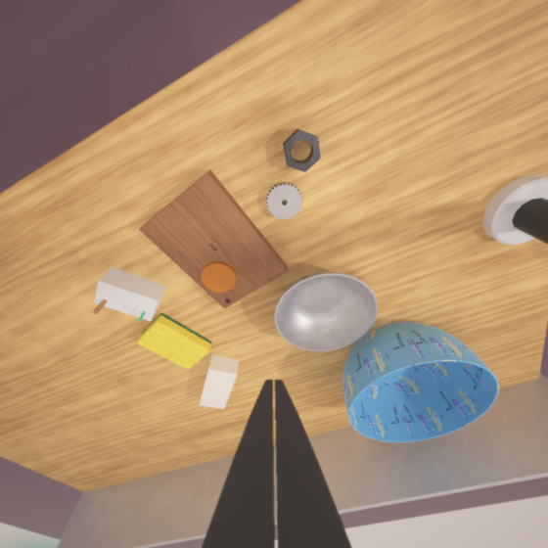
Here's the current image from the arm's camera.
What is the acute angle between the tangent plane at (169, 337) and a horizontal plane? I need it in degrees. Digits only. 1
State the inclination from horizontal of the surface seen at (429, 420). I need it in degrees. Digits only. 86
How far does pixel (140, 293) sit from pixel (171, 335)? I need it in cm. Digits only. 9.7
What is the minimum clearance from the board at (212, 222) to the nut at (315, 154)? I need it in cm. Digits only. 7.9
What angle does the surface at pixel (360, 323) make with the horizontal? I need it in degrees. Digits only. 62
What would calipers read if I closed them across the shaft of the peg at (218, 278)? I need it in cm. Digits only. 5.0
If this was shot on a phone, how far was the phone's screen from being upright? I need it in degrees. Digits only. 57
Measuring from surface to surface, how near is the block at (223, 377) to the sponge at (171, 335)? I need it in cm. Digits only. 2.1
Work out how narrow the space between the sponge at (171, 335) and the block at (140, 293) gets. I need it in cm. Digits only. 1.4
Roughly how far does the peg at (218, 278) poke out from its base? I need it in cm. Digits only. 0.6
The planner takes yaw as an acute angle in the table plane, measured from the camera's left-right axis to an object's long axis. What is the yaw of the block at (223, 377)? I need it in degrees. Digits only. 73
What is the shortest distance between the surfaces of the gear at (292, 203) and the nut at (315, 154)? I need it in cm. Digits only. 2.0
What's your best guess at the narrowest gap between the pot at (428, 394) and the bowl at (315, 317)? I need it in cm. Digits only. 3.1
